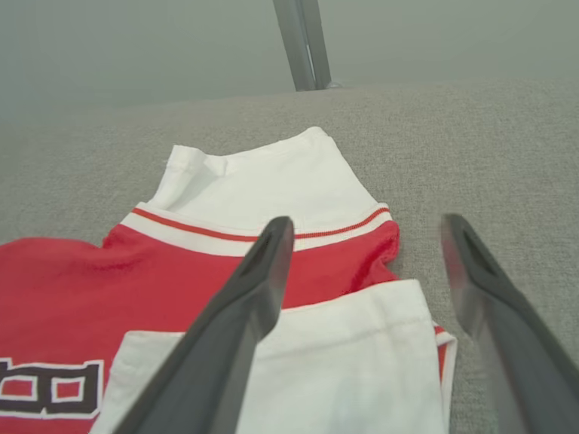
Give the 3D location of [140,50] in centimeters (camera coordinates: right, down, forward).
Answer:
(-27.1, -30.6, 71.2)

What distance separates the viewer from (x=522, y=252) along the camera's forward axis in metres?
0.175

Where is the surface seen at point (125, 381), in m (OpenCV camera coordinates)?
(-0.069, 0.071, 0.175)

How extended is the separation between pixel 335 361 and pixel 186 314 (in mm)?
77

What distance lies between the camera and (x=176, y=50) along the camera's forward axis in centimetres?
69.4

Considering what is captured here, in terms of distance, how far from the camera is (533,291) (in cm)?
16.0

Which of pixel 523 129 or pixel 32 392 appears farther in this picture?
pixel 523 129

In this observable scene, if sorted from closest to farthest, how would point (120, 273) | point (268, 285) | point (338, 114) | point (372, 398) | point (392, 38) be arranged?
1. point (268, 285)
2. point (372, 398)
3. point (120, 273)
4. point (338, 114)
5. point (392, 38)

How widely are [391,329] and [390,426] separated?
3.7 cm

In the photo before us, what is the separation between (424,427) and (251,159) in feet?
0.673

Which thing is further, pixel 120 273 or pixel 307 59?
pixel 307 59

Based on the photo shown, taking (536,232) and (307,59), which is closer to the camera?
(536,232)

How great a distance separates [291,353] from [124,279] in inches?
4.18

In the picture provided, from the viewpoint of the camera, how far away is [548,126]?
0.246 meters

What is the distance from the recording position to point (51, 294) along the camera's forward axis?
22.2cm

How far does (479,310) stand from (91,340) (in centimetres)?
18.4

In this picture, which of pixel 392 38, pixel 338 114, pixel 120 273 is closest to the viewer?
pixel 120 273

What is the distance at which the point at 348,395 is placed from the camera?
150 millimetres

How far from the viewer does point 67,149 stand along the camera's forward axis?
0.383m

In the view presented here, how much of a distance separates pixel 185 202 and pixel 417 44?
50.3 centimetres

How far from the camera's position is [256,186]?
26.1cm

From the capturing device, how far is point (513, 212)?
0.639ft

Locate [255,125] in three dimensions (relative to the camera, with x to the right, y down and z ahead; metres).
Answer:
(-0.029, -0.081, 0.333)
